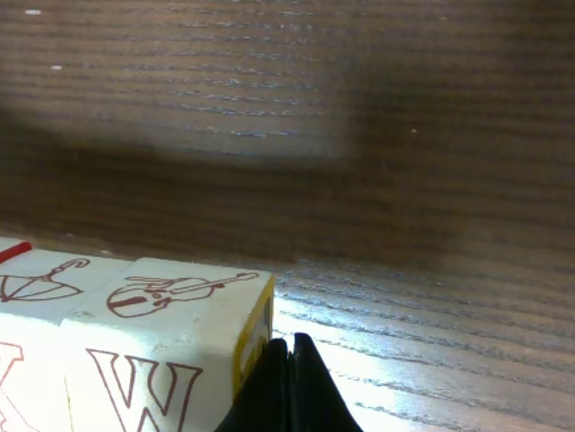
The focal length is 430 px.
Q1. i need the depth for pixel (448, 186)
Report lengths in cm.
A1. The camera is 11.2 cm from pixel (448, 186).

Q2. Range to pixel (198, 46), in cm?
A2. Estimated at 12.0 cm.

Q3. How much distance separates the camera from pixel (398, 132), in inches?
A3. Somewhere near 4.4 in.

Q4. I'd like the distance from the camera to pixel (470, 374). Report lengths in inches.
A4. 4.7 in from the camera.

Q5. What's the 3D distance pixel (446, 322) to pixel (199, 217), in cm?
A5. I'd say 7.6 cm.

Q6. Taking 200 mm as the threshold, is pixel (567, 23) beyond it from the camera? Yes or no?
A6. no

